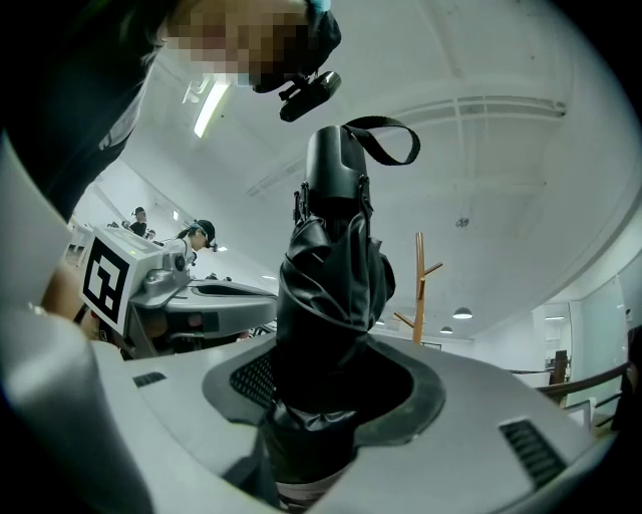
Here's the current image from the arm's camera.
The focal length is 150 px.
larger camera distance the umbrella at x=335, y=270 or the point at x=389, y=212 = point at x=389, y=212
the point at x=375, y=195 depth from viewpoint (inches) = 102.2
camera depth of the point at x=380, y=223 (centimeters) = 317.7
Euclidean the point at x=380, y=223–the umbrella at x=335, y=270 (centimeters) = 345.4
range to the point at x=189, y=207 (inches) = 113.5
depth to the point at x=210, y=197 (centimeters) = 299.3
